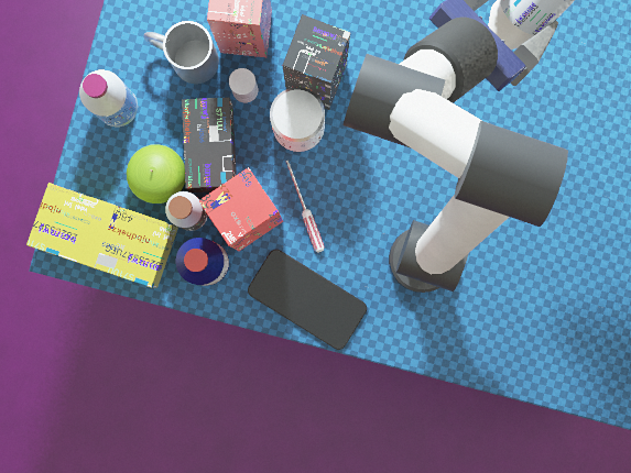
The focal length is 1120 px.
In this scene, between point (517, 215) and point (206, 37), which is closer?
point (517, 215)

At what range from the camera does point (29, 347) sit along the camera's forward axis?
2.235 m

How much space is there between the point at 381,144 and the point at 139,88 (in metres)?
0.356

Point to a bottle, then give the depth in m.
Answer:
(108,98), 1.470 m

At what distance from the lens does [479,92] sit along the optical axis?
1.608m

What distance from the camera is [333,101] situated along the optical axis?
1.608m

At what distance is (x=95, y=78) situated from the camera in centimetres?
144.4

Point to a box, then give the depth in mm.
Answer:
[208, 143], 1539 mm

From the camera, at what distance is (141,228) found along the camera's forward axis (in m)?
1.537

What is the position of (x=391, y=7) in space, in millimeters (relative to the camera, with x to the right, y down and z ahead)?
(110, -331, 1615)

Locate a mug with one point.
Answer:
(187, 51)

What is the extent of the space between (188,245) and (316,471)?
886 millimetres

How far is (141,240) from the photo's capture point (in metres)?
1.536

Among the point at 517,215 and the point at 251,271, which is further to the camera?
the point at 251,271

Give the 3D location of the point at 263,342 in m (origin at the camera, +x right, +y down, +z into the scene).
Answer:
(-0.103, 0.212, 2.234)

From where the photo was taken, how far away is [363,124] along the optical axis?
3.373 feet

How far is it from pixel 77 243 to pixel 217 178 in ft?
0.691

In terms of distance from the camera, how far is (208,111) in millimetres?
1541

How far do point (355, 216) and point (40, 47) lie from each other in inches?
38.16
